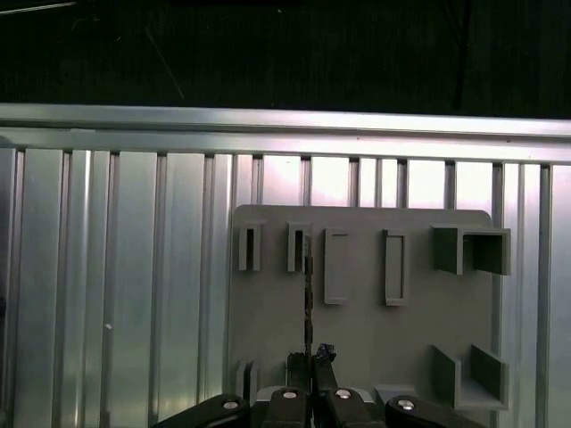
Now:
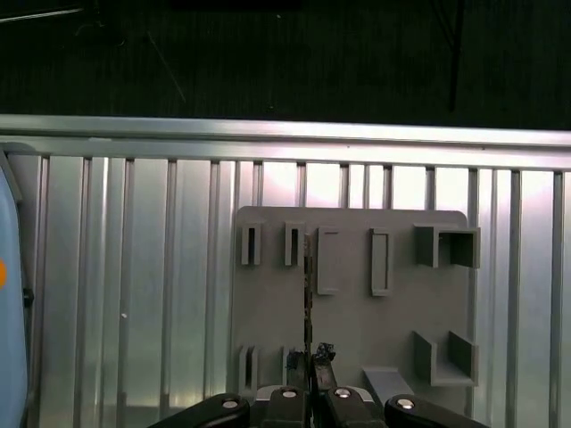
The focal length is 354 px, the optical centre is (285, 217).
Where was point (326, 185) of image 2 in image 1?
[333, 182]
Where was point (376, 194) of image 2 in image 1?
[390, 192]
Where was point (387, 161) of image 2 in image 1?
[402, 155]
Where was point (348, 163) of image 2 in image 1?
[358, 157]
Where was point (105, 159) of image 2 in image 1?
[87, 152]
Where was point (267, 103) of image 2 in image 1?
[268, 100]
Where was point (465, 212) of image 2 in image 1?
[489, 212]
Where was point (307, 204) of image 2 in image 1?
[312, 203]
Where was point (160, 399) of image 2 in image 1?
[148, 419]
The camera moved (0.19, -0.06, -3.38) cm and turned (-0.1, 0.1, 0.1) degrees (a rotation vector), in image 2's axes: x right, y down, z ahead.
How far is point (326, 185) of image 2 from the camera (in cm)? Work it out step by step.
Match in image 1: (333, 182)
Lens distortion: small
With the camera's turn undone = (333, 182) rotated by (0.1, -0.1, -0.1) degrees = (332, 181)
Shift in x = 332 - 326 = 6 px, too small to triangulate
Depth by eye ≈ 32.4 cm
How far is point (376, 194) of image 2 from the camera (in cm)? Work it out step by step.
Match in image 1: (390, 192)
Lens distortion: small
With the camera's turn undone = (390, 192) rotated by (0.1, -0.1, -0.1) degrees = (389, 191)
Shift in x = 389 - 376 = 13 px
Pixels from centre = 389 - 285 = 104 px
Depth = (focal length × move right - pixels from centre × move ahead) / shift = (354 × 0.19 - 104 × (-3.38)) / 13 = (67.26 - (-351.52)) / 13 = 418.78 / 13 = 32.2 cm
